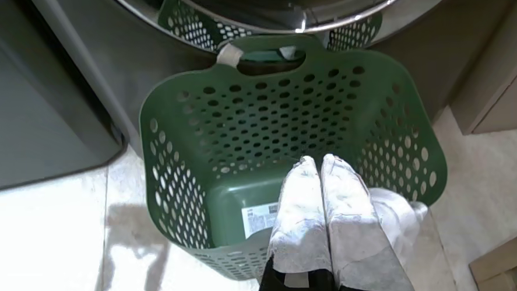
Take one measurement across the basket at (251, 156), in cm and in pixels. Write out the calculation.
Actual size ~ 40.0 cm
Edges: (147, 200), (415, 87)
Size in pixels = sqrt((415 - 147)**2 + (200 - 87)**2) = 291 px
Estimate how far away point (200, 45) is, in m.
0.513
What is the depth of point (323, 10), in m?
0.495
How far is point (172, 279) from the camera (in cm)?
71.2
